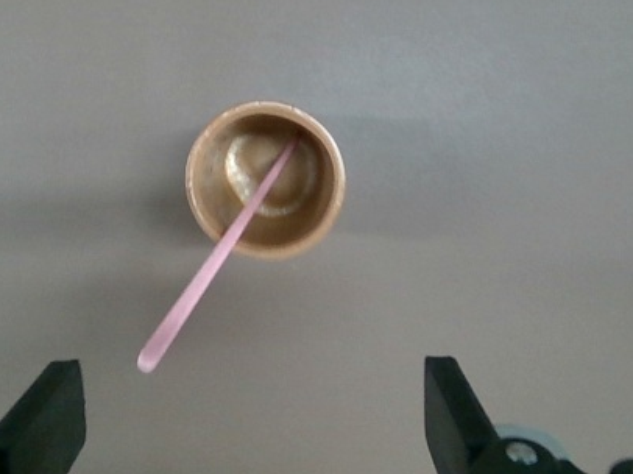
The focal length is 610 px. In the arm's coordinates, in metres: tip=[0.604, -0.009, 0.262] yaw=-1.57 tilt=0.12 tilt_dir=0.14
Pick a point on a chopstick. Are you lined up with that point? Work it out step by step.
Chopstick: pixel (212, 267)
Spot straight below the gripper: (282, 238)
Offset right in the picture ≈ -0.025 m
Offset up in the picture ≈ 0.010 m, after correcting for the viewing angle (in raw pixels, the point is below the landing spot)
Picture right, in the arm's axes = (cos(yaw), sin(yaw)) = (cos(-1.57), sin(-1.57)) = (0.001, -1.000)
Picture up, in the arm's axes = (-sin(yaw), cos(yaw)) = (1.000, 0.001)
Move = offset right * picture right + offset up * picture up = -0.025 * (0.001, -1.000) + 0.010 * (1.000, 0.001) = (0.010, 0.025) m
Goal = tip + move = (0.604, -0.009) + (0.010, 0.025) = (0.614, 0.016) m
Distance to move = sqrt(0.010^2 + 0.025^2) = 0.027 m
Lined up (within 0.02 m)? 0.027 >= 0.02, so no
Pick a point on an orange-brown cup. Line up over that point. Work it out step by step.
Orange-brown cup: pixel (287, 203)
Spot straight below the gripper: (282, 238)
Offset right in the picture ≈ 0.005 m
Offset up in the picture ≈ 0.026 m
Picture right, in the arm's axes = (cos(yaw), sin(yaw)) = (cos(-1.57), sin(-1.57)) = (0.001, -1.000)
Picture up, in the arm's axes = (-sin(yaw), cos(yaw)) = (1.000, 0.001)
Move = offset right * picture right + offset up * picture up = 0.005 * (0.001, -1.000) + 0.026 * (1.000, 0.001) = (0.026, -0.005) m
Goal = tip + move = (0.604, -0.009) + (0.026, -0.005) = (0.630, -0.014) m
Distance to move = sqrt(0.026^2 + (-0.005)^2) = 0.026 m
Lined up already (within 0.02 m)? 0.026 >= 0.02, so no
